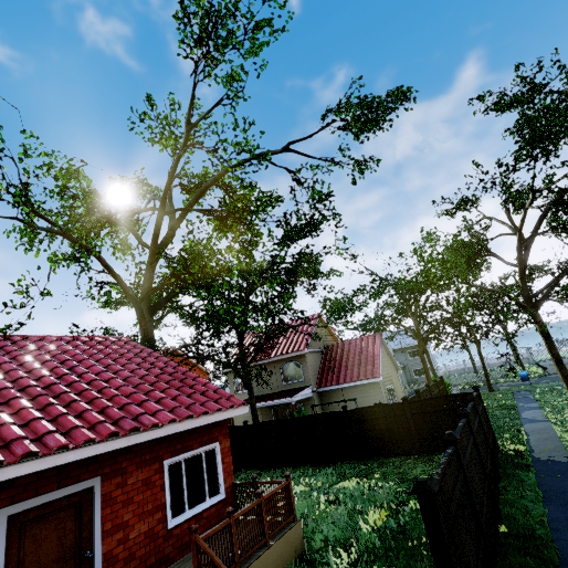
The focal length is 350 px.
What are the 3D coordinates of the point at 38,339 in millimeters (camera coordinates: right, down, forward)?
(-7671, 1693, 11151)

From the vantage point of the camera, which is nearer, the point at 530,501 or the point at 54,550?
the point at 54,550

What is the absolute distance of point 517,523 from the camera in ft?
28.9

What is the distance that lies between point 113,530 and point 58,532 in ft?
3.63

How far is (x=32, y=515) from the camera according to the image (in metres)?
6.42

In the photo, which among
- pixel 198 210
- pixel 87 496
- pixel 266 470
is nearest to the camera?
pixel 87 496

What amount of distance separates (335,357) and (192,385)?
68.2ft

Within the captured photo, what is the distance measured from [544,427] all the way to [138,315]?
2151 cm

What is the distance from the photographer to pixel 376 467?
15343mm

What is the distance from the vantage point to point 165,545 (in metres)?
8.34

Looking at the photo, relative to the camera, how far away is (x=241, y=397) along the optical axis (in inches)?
1235

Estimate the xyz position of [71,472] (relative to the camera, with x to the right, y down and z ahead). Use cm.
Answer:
(-410, 360, 707)

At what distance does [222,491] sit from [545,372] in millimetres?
45633

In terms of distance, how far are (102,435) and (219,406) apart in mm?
3452

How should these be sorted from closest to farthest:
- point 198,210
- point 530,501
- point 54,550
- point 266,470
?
point 54,550
point 530,501
point 266,470
point 198,210

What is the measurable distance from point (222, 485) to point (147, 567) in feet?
8.70

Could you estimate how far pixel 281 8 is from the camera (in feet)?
53.8

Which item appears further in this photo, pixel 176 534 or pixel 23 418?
pixel 176 534

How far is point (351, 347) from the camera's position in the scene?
30267 millimetres

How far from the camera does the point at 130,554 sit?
7649 mm

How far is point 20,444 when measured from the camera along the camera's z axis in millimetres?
6107

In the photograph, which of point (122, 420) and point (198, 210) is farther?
point (198, 210)

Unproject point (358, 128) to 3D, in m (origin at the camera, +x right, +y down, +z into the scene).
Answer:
(5.06, -10.61, 23.34)
